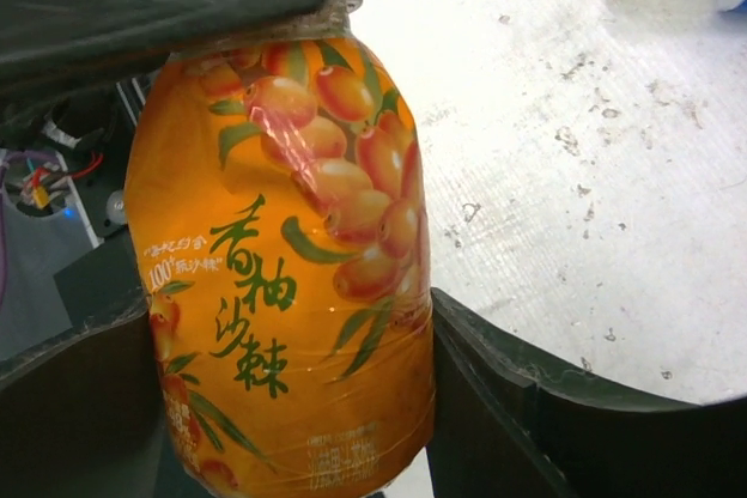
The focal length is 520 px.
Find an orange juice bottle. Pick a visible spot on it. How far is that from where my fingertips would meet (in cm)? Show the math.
Where the fingertips would meet: at (294, 292), depth ≈ 14.9 cm
Orange juice bottle: at (279, 255), depth ≈ 9.0 cm
Forward = object depth - fingertip depth = 9.0 - 14.9 = -5.9 cm
Right of the fingertips ≈ -0.1 cm
Down from the fingertips ≈ -1.4 cm
Distance = sqrt(forward^2 + right^2 + down^2) = sqrt((-5.9)^2 + (-0.1)^2 + (-1.4)^2) = 6.1 cm
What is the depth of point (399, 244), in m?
0.095
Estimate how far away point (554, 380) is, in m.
0.079
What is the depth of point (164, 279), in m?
0.098
